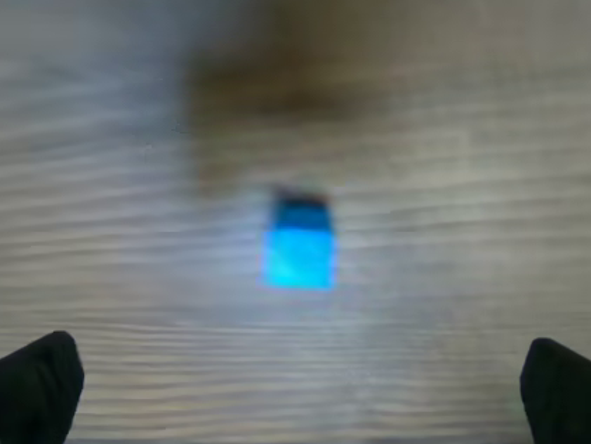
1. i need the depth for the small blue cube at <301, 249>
Around 17.9 centimetres
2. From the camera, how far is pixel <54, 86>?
Around 18.3 centimetres
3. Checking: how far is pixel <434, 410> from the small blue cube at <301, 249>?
Around 12.7 centimetres
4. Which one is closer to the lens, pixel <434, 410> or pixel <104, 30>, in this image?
Pixel <104, 30>
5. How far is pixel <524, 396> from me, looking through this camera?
Around 9.8 centimetres
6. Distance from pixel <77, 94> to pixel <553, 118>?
Around 19.1 centimetres
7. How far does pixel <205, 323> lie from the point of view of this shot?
Around 22.2 centimetres
